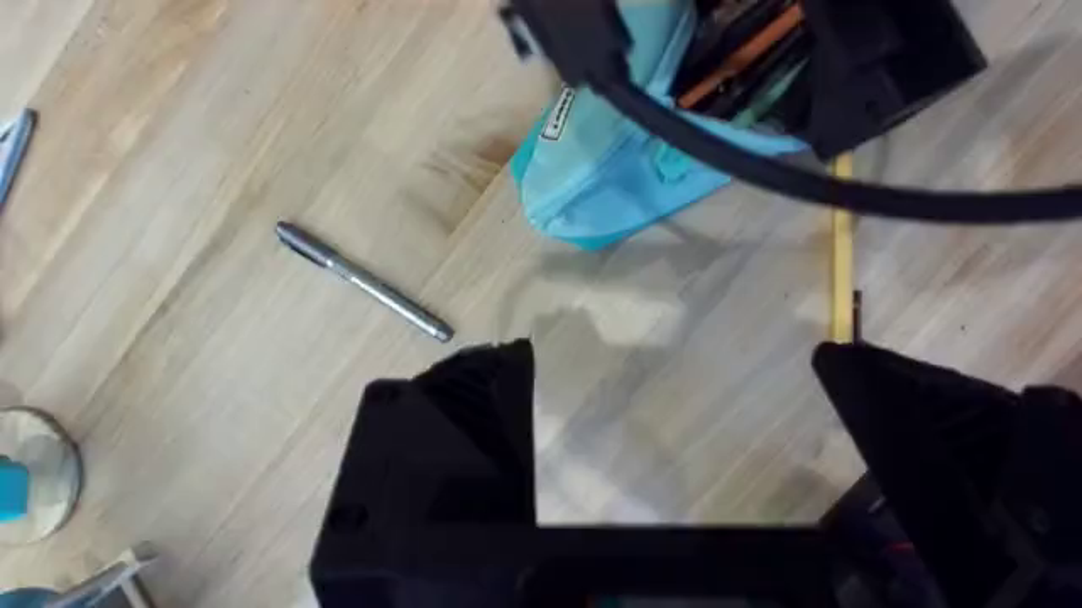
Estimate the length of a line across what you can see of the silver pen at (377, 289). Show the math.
Physical span ≈ 14.2 cm
Edge pixels: (276, 226), (451, 335)
Span in pixels = √((451 - 276)² + (335 - 226)²) = 206 px
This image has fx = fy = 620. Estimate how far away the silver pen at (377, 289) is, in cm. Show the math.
Depth = focal length · physical span / span in pixels = 620 · 14.2 / 206 = 42.7 cm
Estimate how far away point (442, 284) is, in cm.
40.7
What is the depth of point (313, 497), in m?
0.427
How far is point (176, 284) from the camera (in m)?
0.442
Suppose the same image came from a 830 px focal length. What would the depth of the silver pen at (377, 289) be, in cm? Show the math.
Depth = focal length · physical span / span in pixels = 830 · 14.2 / 206 = 57.2 cm
